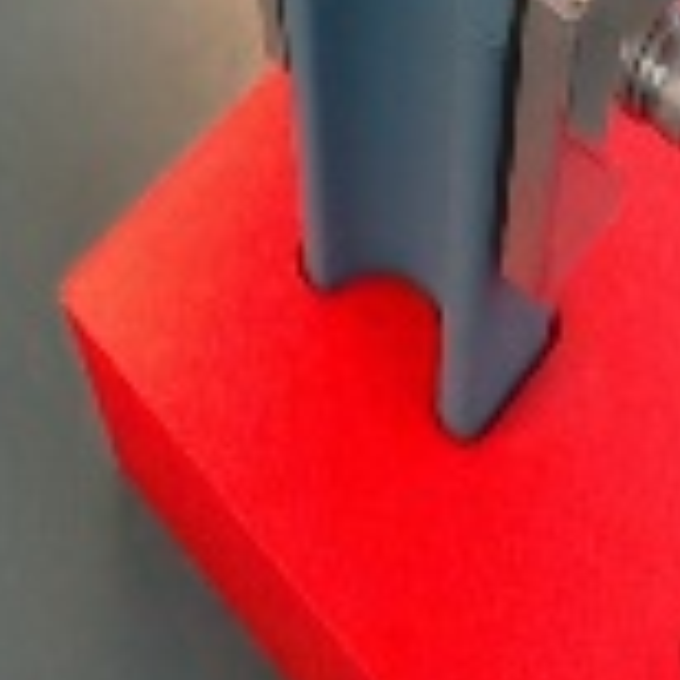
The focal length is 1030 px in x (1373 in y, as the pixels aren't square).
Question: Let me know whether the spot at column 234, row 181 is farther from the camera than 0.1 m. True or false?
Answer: true

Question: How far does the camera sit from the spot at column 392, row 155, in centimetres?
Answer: 16 cm

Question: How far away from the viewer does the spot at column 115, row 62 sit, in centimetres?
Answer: 26 cm

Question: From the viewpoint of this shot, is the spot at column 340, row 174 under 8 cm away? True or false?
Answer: false

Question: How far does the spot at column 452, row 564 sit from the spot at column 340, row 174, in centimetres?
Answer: 5 cm

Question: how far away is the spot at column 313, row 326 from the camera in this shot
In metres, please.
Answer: 0.17 m

